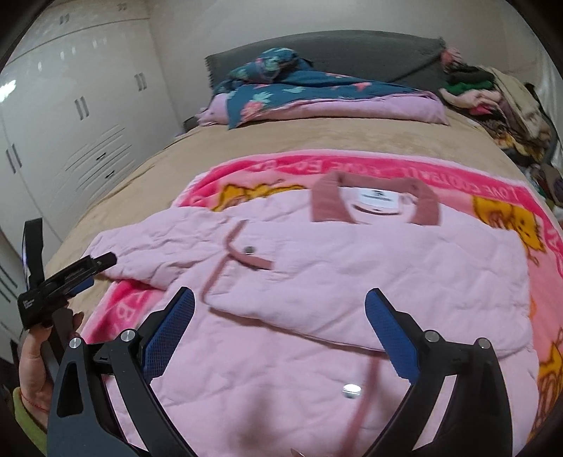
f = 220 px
Work out which of the point at column 118, row 230 and the point at column 358, row 76 is closer to the camera. -> the point at column 118, row 230
Work out which of the point at column 350, row 78 and the point at column 270, row 317 is closer to the camera. -> the point at column 270, row 317
Work out which of the point at column 387, row 159 and the point at column 290, row 358 is closer to the camera. -> the point at column 290, row 358
What distance separates the point at column 290, row 358 from the point at column 118, row 230? -> 54.0cm
What's the camera depth reading for the point at column 451, row 329? -> 14.4cm
The point at column 387, row 159 and the point at column 451, row 329: distance? -> 48.2cm
How far is the point at column 270, row 317 away from the point at column 350, row 78? -> 131.9cm
